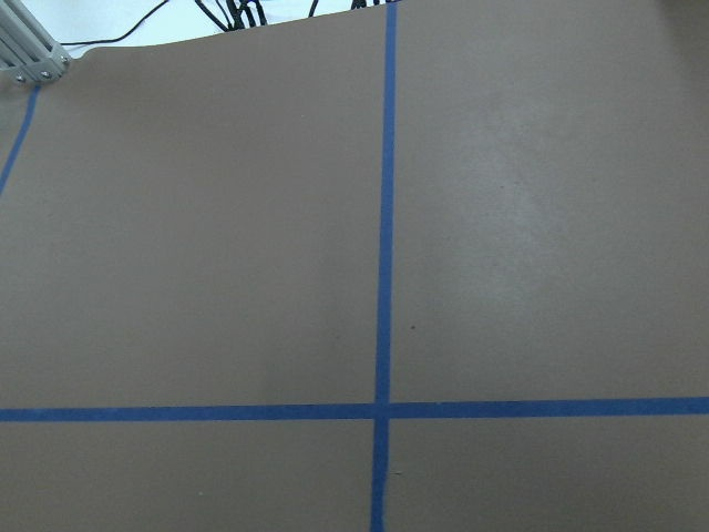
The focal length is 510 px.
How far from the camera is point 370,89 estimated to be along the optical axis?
46.6cm

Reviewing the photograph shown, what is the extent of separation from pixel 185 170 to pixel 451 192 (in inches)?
9.62

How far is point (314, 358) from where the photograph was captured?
365 mm

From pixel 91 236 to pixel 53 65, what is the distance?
0.771 feet

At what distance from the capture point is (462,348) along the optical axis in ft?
1.134

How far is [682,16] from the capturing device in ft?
1.400

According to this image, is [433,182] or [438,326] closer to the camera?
[438,326]

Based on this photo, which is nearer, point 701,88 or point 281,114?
point 701,88

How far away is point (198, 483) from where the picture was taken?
343mm

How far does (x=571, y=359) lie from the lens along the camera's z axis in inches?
12.89

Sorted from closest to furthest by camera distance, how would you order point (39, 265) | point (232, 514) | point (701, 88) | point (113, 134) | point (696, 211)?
point (232, 514), point (696, 211), point (701, 88), point (39, 265), point (113, 134)

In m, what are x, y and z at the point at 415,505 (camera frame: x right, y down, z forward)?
(0.037, 0.147, 0.310)

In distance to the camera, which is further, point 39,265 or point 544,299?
point 39,265

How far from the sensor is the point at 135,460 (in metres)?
0.360

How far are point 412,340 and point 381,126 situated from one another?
0.640ft

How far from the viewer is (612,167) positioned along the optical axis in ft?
1.248

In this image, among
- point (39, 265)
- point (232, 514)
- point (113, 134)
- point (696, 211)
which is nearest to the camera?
point (232, 514)

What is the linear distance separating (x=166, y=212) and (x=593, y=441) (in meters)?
0.375

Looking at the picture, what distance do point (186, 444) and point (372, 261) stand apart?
0.612ft

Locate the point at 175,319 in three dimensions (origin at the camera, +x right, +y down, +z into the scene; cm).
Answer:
(-14.2, 4.4, 40.4)

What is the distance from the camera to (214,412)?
36.3cm

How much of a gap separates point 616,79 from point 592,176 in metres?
0.098

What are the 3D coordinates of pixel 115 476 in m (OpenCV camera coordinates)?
(-0.168, 0.149, 0.358)
